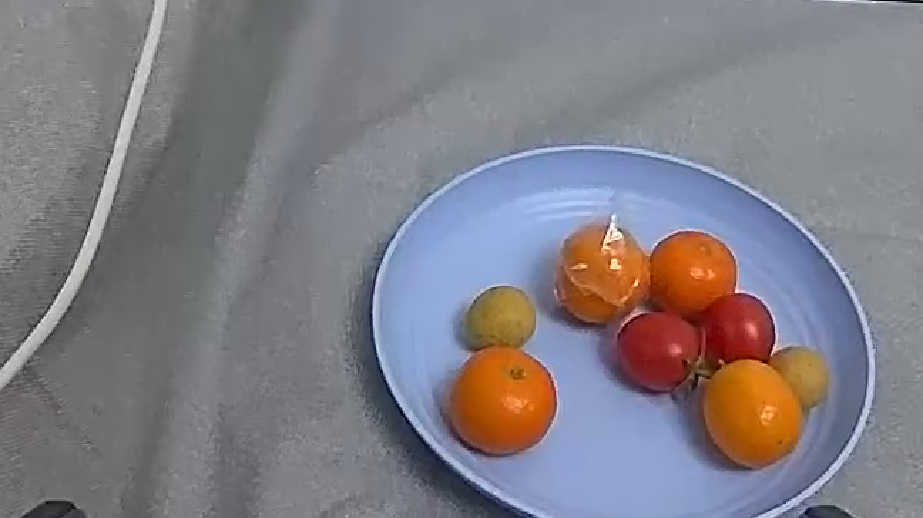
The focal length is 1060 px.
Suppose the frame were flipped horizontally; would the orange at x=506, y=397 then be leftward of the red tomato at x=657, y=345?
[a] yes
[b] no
b
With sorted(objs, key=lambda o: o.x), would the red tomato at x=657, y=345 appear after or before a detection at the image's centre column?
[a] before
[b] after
b
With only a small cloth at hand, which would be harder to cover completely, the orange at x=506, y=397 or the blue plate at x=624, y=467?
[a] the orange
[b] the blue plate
b
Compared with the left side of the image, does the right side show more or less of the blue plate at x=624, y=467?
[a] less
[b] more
b
